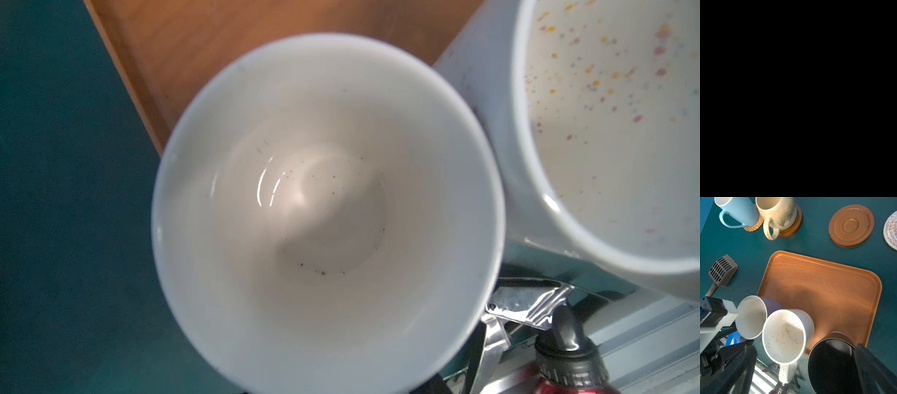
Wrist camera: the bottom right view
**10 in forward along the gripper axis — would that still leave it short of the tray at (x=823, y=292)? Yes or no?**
no

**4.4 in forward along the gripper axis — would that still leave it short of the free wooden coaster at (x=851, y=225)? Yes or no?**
yes

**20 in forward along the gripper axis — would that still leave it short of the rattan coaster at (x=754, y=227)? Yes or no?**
no

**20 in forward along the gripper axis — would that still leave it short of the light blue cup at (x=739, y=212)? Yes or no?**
no

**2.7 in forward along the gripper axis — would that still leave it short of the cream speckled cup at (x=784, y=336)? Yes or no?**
yes

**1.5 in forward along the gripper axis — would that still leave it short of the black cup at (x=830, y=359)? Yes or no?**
yes

